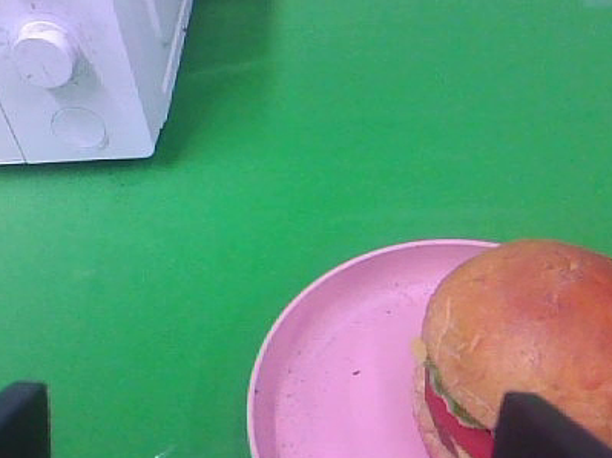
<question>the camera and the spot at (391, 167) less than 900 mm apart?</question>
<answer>yes</answer>
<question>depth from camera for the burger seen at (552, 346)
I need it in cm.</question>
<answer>around 27.7 cm</answer>
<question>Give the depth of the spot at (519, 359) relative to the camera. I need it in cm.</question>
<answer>around 27.9 cm</answer>
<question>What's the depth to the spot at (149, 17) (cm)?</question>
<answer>around 51.7 cm</answer>
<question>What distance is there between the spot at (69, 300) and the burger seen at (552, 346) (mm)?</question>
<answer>around 294 mm</answer>
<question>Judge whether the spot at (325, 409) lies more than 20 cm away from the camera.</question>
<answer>yes</answer>
